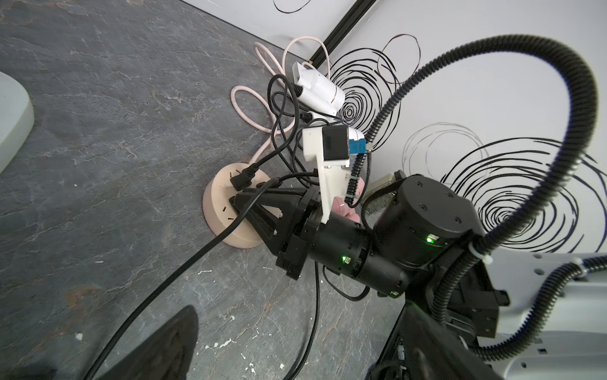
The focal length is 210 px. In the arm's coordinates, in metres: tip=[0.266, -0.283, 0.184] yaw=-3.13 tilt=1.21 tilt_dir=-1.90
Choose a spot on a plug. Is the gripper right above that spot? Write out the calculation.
Plug: pixel (241, 181)
Spot straight below the gripper: (181, 334)
Offset right in the picture ~ 0.016 m
Offset up in the picture ~ 0.160 m
Picture right, in the arm's axes = (cos(yaw), sin(yaw)) = (cos(-3.13), sin(-3.13)) = (-1.000, -0.012)
Picture up, in the arm's axes = (-sin(yaw), cos(yaw)) = (0.012, -1.000)
Move = offset right * picture right + offset up * picture up = 0.016 * (-1.000, -0.012) + 0.160 * (0.012, -1.000) = (-0.014, -0.160) m
Goal = tip + move = (0.266, -0.283) + (-0.014, -0.160) = (0.252, -0.443) m
Distance to move = sqrt((-0.014)**2 + (-0.160)**2) = 0.161 m
Lined up (within 0.02 m)? 0.161 >= 0.02, so no
